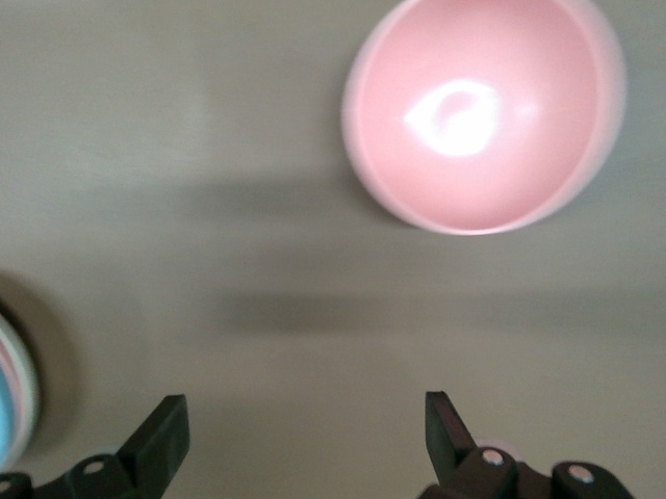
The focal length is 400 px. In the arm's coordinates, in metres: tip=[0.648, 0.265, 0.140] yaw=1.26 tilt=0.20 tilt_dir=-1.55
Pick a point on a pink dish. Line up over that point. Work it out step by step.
Pink dish: pixel (484, 114)
Where the gripper would land: (355, 297)
Error right in the picture ≈ 0.083 m
Error up in the picture ≈ 0.127 m
Picture right, in the arm's axes = (cos(yaw), sin(yaw)) = (cos(1.26), sin(1.26)) = (0.306, 0.952)
Picture up, in the arm's axes = (-sin(yaw), cos(yaw)) = (-0.952, 0.306)
Move = error right · picture right + error up · picture up = 0.083 · (0.306, 0.952) + 0.127 · (-0.952, 0.306) = (-0.096, 0.118) m
Target = tip + move = (0.648, 0.265) + (-0.096, 0.118) = (0.552, 0.383) m
Distance to move = √((-0.096)² + 0.118²) = 0.152 m
Already lined up (within 0.02 m)? 0.152 ≥ 0.02, so no
